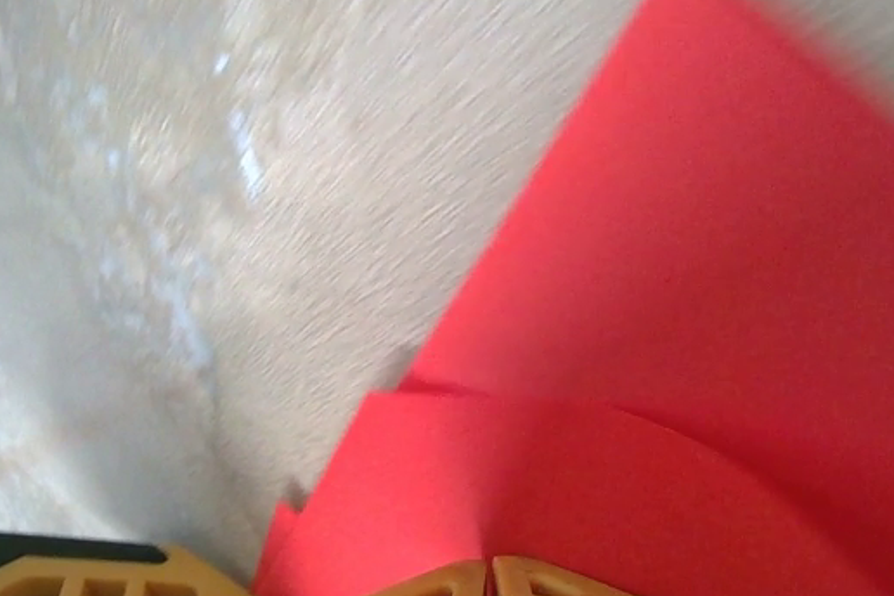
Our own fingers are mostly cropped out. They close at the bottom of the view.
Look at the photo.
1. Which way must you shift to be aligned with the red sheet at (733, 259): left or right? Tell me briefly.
Hmm, right.
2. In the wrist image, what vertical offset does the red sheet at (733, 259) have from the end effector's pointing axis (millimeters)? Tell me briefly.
The red sheet at (733, 259) is 53 millimetres up.
